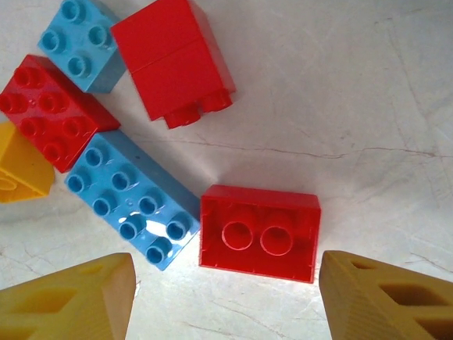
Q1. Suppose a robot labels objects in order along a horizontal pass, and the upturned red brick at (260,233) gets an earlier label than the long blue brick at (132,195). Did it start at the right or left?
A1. right

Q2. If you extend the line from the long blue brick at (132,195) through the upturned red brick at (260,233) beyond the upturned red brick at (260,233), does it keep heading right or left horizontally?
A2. right

